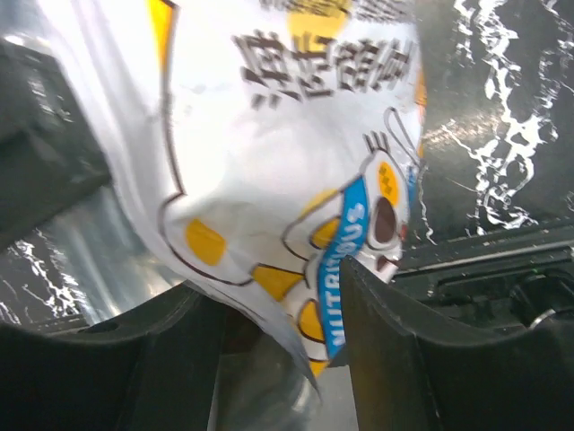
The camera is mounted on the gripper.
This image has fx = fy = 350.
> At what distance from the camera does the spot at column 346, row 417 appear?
50.7 cm.
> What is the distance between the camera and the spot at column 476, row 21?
28.6 cm.
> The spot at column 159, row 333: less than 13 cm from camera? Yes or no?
Yes.
